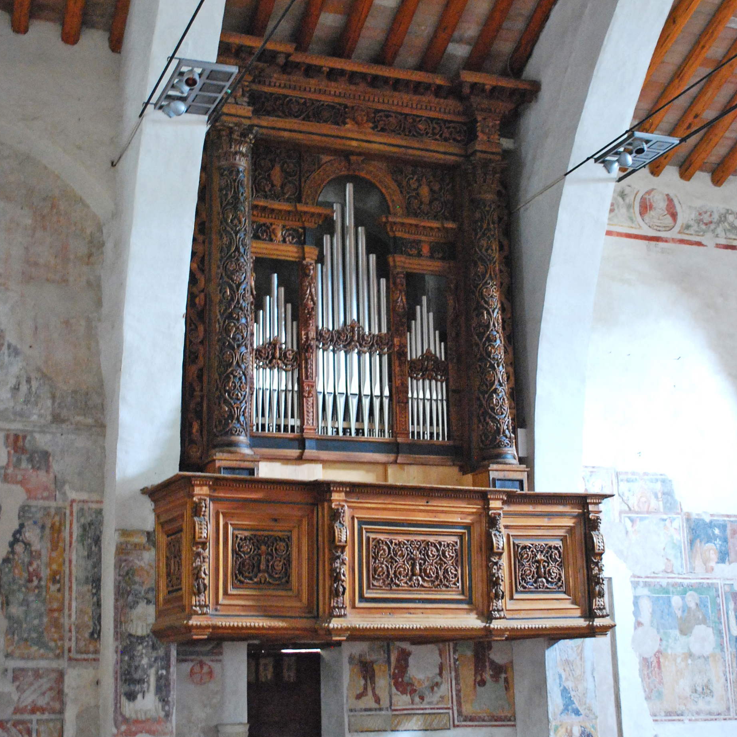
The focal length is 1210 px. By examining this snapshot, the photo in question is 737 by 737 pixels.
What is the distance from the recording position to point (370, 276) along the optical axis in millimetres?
9841

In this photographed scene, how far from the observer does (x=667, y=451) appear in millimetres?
11042

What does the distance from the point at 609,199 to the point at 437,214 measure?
143 cm

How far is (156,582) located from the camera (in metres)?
8.37

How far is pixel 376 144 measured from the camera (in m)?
9.90

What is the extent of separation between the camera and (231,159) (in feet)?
30.3

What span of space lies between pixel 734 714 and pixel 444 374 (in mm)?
4054

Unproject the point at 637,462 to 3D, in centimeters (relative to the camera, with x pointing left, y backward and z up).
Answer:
(-244, -1091, -85)

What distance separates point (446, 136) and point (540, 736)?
16.1 feet

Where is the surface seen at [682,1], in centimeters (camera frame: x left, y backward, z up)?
(-261, -1002, 306)

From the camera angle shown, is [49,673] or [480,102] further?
[480,102]

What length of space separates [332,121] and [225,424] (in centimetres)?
278

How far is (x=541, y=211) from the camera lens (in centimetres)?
994

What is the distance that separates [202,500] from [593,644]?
160 inches

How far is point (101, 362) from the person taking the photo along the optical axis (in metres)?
9.05

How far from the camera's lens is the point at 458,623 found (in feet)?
27.6

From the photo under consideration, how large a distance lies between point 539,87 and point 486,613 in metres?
4.44

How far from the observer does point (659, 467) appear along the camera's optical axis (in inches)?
432

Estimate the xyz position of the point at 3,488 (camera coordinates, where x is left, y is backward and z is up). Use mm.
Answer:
(2612, -8628, -860)

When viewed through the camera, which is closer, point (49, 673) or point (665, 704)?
point (49, 673)
